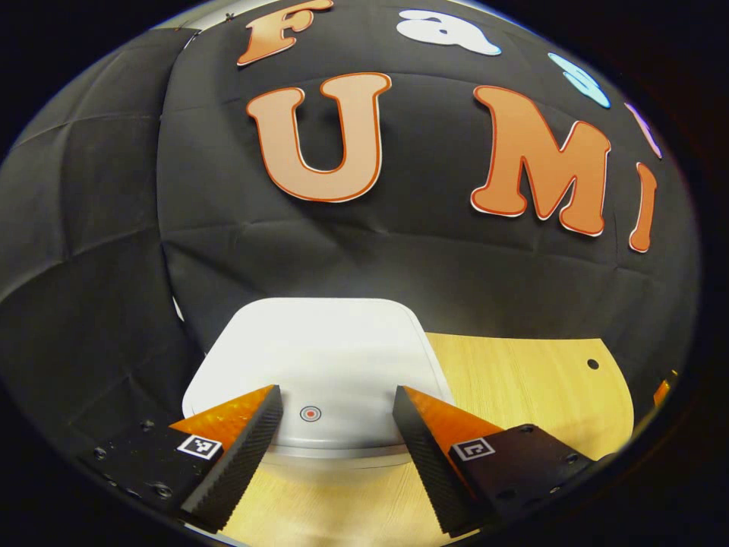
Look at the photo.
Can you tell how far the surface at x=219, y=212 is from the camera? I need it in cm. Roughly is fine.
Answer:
approximately 48 cm
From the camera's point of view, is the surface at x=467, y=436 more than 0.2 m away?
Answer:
no
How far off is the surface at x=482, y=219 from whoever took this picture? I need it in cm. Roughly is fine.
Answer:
approximately 41 cm
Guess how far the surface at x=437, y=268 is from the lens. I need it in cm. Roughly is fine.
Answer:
approximately 49 cm
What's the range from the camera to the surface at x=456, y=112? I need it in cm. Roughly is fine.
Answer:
approximately 31 cm
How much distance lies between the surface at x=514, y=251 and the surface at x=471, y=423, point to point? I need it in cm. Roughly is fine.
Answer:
approximately 45 cm
